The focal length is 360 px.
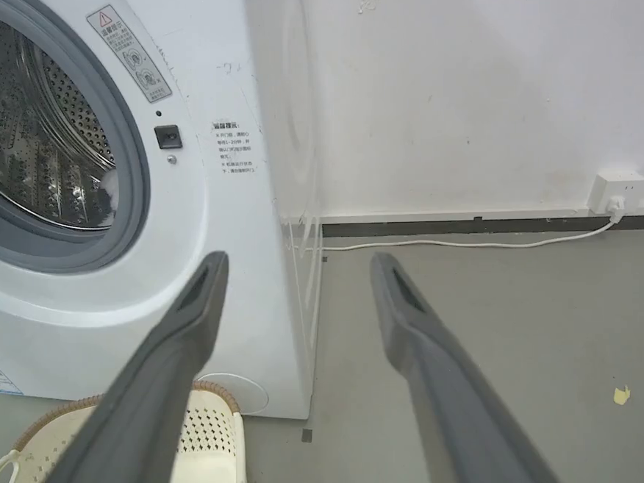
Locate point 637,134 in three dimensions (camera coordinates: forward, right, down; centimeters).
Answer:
(82.0, 68.9, -23.4)

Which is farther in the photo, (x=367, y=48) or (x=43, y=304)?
(x=367, y=48)

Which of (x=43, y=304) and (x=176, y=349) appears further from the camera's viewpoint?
(x=43, y=304)

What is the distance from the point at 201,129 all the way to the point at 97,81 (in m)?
0.106

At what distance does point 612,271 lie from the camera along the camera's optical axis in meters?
0.836

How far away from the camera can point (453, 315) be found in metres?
0.762

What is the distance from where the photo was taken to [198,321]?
79mm

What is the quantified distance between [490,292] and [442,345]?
0.804 m

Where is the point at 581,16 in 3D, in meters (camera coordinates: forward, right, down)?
(0.698, 0.492, -0.427)

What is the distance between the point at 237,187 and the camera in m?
0.332

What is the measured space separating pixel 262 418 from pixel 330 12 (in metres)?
0.769

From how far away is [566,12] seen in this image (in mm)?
696

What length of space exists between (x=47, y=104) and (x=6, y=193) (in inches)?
6.68

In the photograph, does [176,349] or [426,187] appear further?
[426,187]

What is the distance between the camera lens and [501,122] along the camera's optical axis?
32.05 inches

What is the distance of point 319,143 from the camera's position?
2.798 feet

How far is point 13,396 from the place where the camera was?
63.9cm

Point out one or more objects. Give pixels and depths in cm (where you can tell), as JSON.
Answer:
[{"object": "white cable", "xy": [467, 244]}, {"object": "washing machine", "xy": [232, 289]}, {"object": "cream basket", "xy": [203, 437], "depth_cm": 52.4}, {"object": "wall socket", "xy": [618, 186], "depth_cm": 85.3}]
